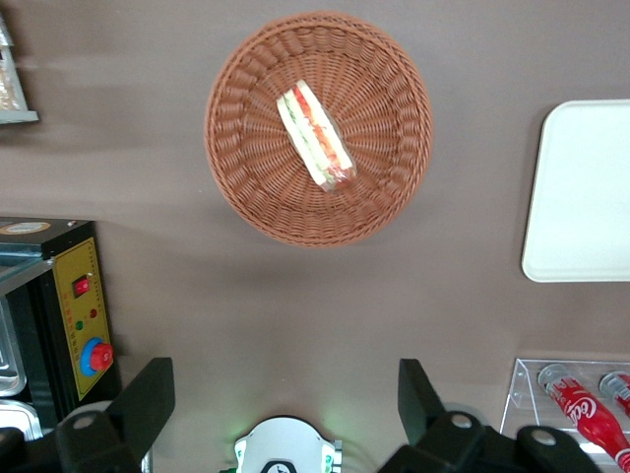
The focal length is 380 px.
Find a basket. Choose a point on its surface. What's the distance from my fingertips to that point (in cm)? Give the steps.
Where the fingertips would meet: at (289, 364), depth ≈ 16.3 cm
Basket: at (361, 76), depth ≈ 50.0 cm
Forward = object depth - fingertip depth = 50.0 - 16.3 = 33.7 cm
Right of the fingertips ≈ 7.0 cm
Down from the fingertips ≈ -26.9 cm
Straight-line distance = √(forward² + right² + down²) = √(33.7² + 7.0² + (-26.9)²) = 43.7 cm
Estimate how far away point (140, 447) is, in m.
0.121
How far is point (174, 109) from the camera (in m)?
0.534
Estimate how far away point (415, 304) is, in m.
0.621
